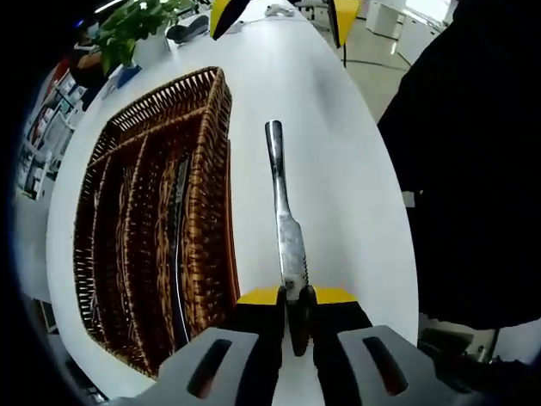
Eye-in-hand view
the spot at (360,82) depth (from camera) ... 1.170 m
measured distance the spot at (266,171) to the spot at (197,187) ... 0.075 m
depth at the spot at (303,234) ... 0.155 m
estimated 3D distance, the spot at (252,95) to the spot at (303,234) ... 0.198 m
the spot at (197,187) range from camera ... 0.125 m
the spot at (330,83) depth ... 0.214 m
the spot at (252,95) range from camera ... 0.221 m
straight-line distance the spot at (261,89) to the spot at (360,82) ... 1.516 m
